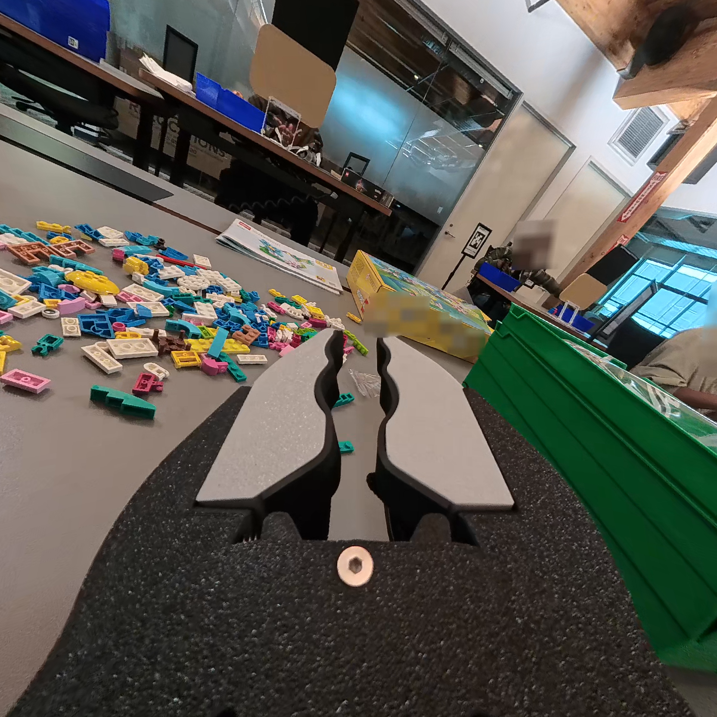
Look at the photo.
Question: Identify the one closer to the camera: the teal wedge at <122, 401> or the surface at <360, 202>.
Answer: teal wedge at <122, 401>

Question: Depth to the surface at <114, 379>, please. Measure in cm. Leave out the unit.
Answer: 17.9

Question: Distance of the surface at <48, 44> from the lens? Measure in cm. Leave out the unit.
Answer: 113.6

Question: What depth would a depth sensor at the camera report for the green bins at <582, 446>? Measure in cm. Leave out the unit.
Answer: 23.3

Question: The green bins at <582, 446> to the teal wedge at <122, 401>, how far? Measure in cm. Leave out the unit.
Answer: 31.2

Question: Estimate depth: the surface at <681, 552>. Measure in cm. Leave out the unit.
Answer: 16.3

